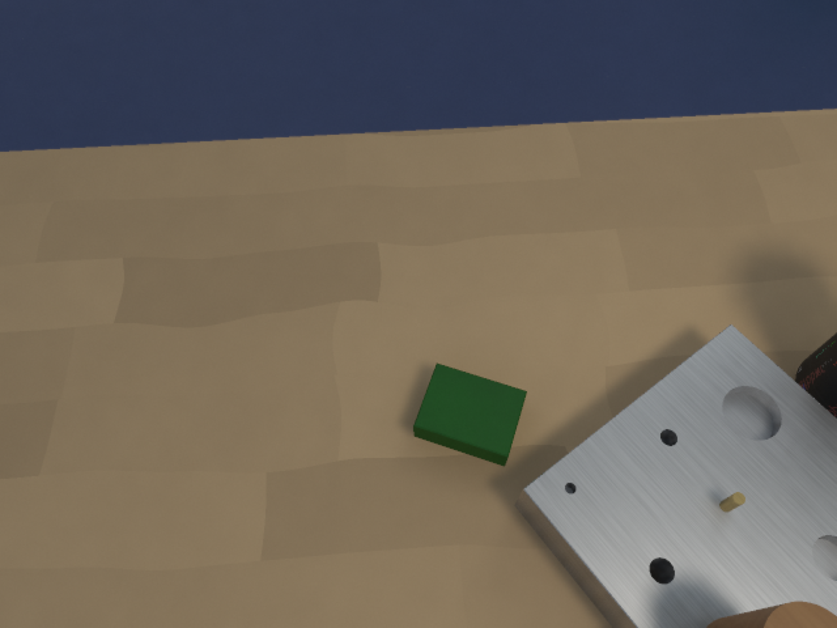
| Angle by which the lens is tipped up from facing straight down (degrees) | 29 degrees |
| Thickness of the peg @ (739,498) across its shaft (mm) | 6 millimetres |
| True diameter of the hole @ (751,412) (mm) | 30 millimetres |
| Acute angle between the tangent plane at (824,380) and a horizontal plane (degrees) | 90 degrees |
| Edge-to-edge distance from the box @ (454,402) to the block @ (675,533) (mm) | 19 millimetres |
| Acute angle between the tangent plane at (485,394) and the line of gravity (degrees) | 90 degrees |
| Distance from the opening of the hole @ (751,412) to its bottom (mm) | 9 millimetres |
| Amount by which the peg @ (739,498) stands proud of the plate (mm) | 16 millimetres |
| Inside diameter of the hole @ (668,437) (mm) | 9 millimetres |
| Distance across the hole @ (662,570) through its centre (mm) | 12 millimetres |
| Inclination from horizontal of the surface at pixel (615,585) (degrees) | 1 degree |
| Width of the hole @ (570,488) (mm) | 6 millimetres |
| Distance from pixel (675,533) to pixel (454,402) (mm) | 128 millimetres |
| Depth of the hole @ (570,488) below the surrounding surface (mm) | 8 millimetres |
